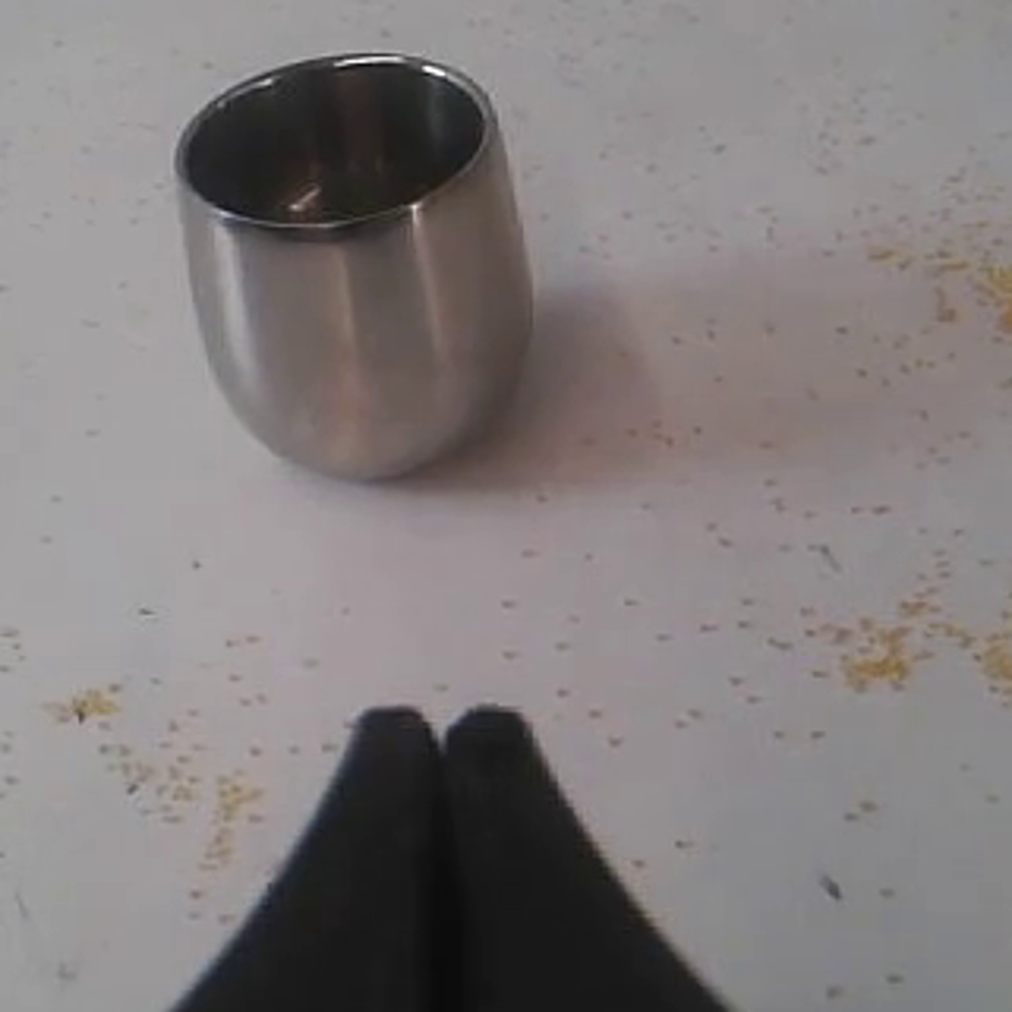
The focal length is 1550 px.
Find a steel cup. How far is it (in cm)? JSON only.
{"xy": [354, 260], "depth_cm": 30.5}
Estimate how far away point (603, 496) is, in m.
0.340
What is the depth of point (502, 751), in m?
0.107
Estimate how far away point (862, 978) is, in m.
0.253
